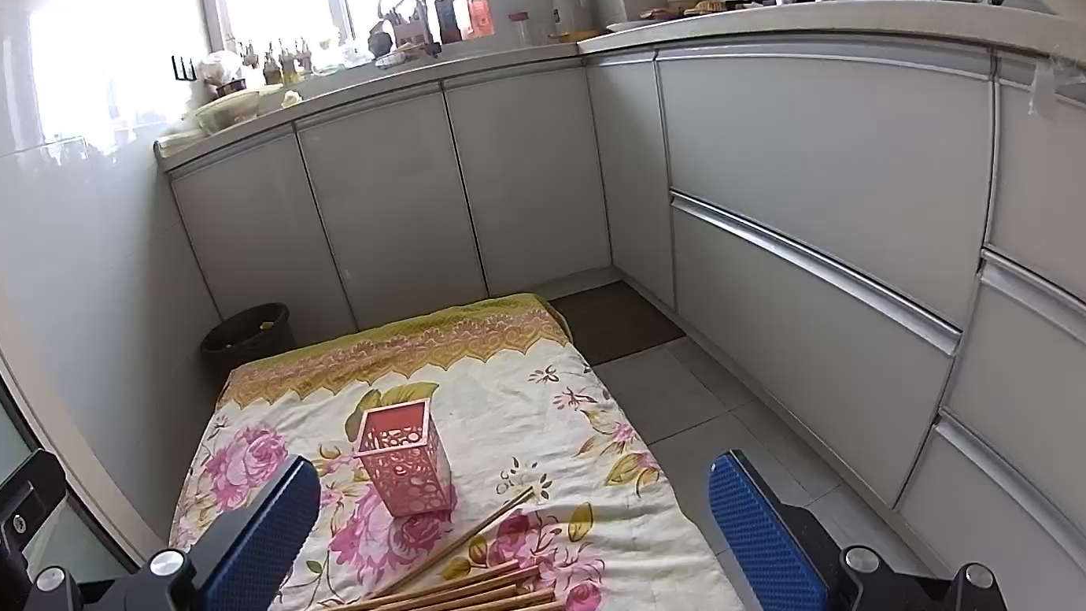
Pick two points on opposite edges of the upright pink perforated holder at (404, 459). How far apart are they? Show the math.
True size ~ 12.2 cm
Opposite edges: (391, 405), (412, 514)
Apparent size = sqrt((412 - 391)**2 + (514 - 405)**2) = 111 px
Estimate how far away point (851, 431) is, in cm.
63.6
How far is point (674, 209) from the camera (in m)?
1.046
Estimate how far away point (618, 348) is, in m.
1.275
